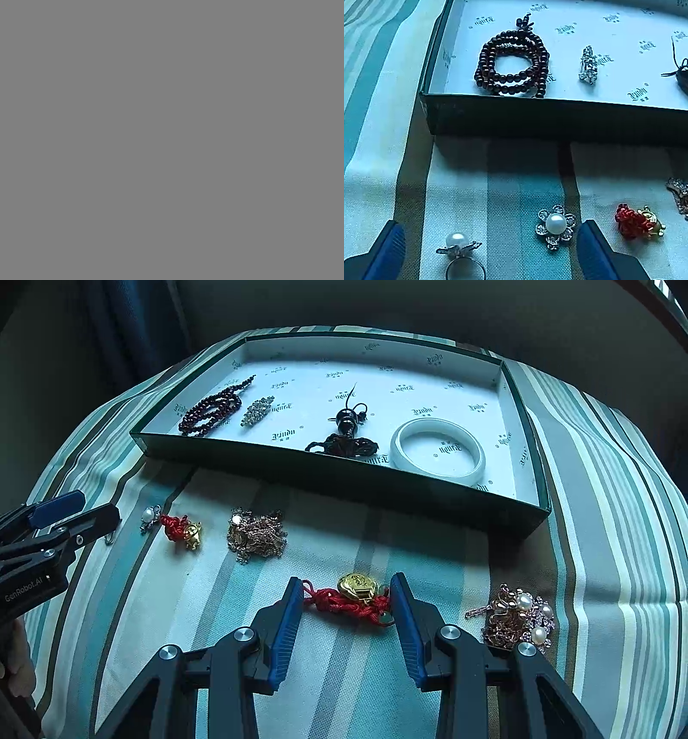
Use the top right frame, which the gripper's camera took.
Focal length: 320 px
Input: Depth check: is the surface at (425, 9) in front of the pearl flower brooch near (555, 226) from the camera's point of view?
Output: nope
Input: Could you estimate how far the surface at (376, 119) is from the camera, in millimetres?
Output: approximately 193 millimetres
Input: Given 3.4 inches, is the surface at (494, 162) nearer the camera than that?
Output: nope
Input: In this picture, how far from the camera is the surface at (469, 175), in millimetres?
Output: approximately 171 millimetres
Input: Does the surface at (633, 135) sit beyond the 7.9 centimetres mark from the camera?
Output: yep
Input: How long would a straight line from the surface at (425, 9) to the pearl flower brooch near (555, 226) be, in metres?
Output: approximately 0.258 metres
